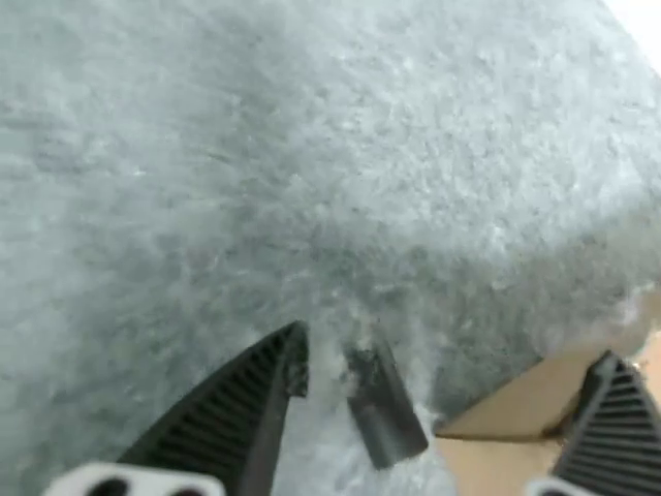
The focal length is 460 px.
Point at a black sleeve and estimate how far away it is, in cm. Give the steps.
Position in the image: (384, 412)
Edge pixels: (357, 347), (403, 460)
Span in the image = √((403 - 357)² + (460 - 347)²) = 122 px
True span ≈ 3.5 cm
Depth = focal length · true span / span in the image = 460 · 3.5 / 122 = 13.2 cm
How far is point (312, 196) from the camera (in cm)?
16.3
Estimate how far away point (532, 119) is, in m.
0.216
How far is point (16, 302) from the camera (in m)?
0.124
